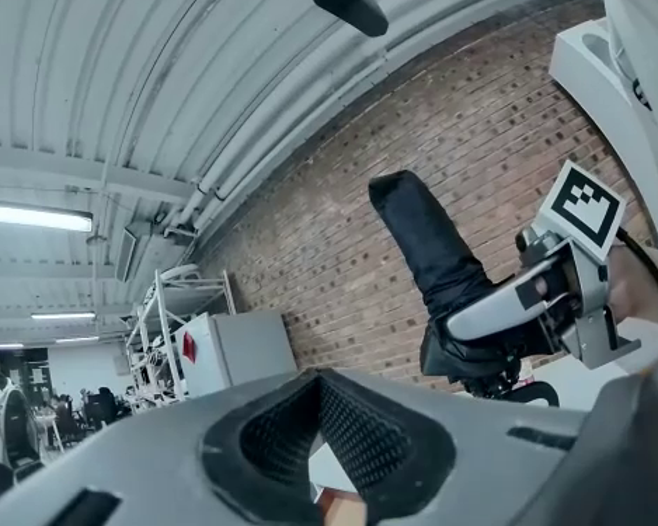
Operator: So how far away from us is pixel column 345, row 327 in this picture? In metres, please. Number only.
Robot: 1.22
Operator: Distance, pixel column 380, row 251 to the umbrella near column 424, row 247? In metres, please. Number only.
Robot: 0.94
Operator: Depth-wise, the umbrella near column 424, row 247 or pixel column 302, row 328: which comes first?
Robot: umbrella near column 424, row 247
